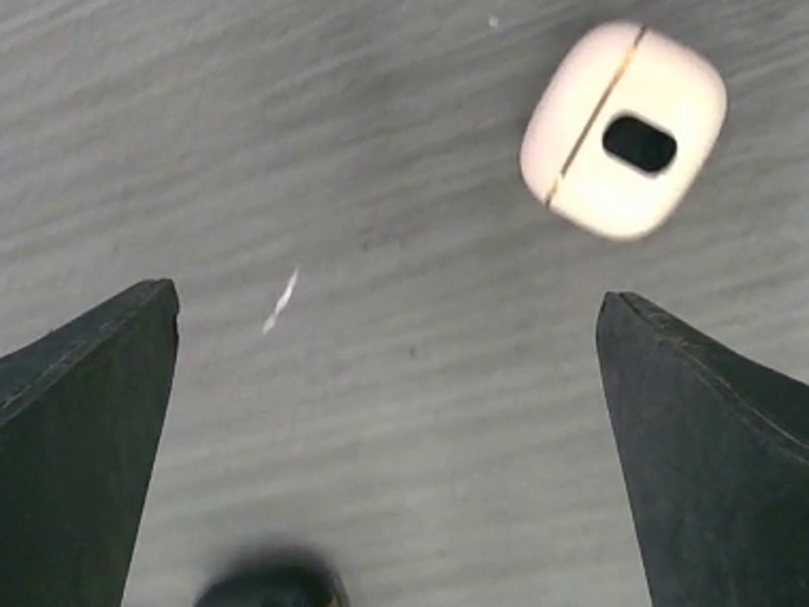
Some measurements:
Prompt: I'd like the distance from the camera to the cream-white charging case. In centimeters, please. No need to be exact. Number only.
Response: 21

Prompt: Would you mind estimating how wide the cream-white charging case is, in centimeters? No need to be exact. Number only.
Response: 4

